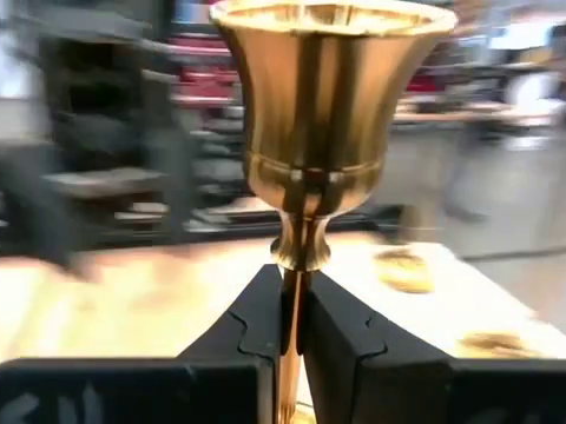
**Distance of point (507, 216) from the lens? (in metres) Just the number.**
2.96

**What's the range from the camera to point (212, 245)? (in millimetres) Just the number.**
640

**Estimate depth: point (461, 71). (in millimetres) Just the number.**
4079

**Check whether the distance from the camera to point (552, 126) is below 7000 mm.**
yep

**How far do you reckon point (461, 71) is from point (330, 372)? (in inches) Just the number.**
183

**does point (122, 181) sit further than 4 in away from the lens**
yep

